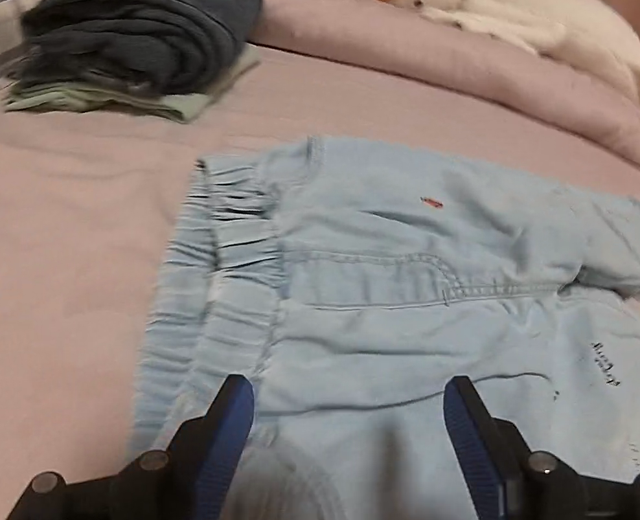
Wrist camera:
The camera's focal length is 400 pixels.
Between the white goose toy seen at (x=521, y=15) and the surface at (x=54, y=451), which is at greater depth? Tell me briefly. The white goose toy seen at (x=521, y=15) is farther.
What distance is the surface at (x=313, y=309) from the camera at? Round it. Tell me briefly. It's roughly 7 inches from the lens.
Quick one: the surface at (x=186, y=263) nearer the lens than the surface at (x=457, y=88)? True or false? True.
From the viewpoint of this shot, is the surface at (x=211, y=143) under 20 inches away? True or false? True.
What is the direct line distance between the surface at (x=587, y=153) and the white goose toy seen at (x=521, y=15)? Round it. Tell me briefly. Somewhere around 12 inches.
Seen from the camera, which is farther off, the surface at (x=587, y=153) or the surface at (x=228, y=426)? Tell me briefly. I'd go with the surface at (x=587, y=153).
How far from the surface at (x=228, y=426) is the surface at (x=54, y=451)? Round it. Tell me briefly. 4 inches
